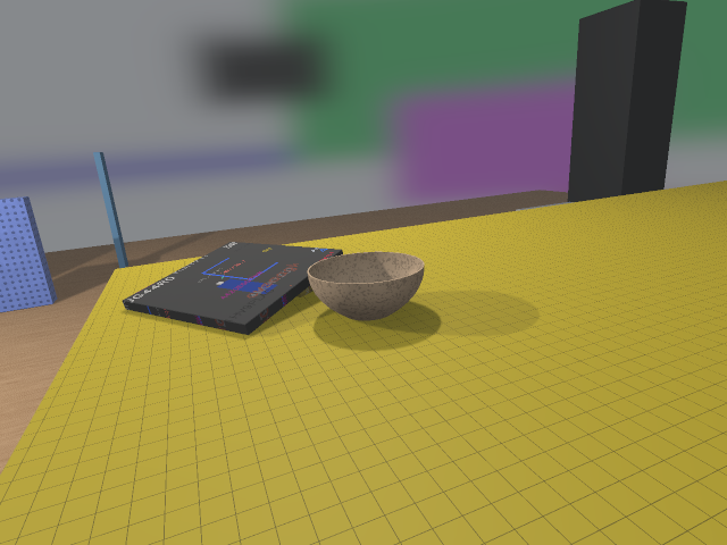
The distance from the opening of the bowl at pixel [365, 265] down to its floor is 34 mm.
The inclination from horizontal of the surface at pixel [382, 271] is 62 deg.
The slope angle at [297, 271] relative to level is 10 deg.
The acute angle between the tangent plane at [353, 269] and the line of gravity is 23 deg.
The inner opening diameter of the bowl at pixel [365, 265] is 99 mm.
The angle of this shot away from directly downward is 74 deg.
